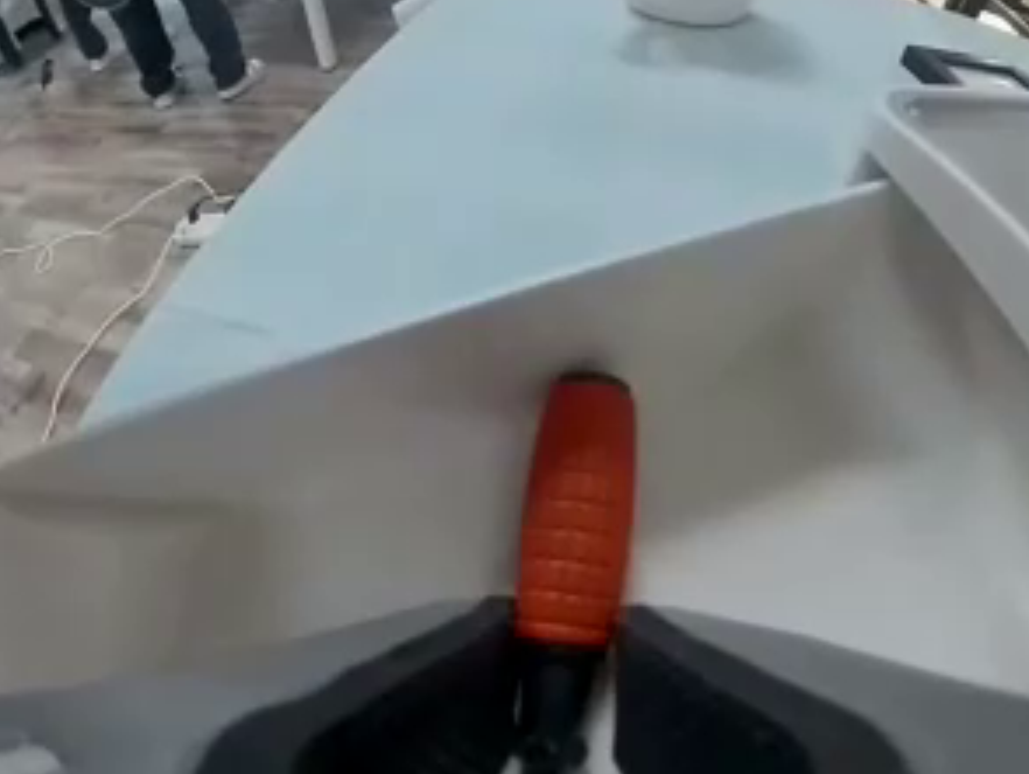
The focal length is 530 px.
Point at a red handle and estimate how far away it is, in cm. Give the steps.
Pixel: (575, 534)
Opposite edges: (564, 646), (594, 374)
Size in the image = √((594 − 564)² + (646 − 374)²) = 274 px
Real size ≈ 6.1 cm
Depth = focal length × real size / size in the image = 530 × 6.1 / 274 = 11.8 cm
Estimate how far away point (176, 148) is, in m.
1.51
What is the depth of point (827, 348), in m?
0.14
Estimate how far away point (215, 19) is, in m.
1.51
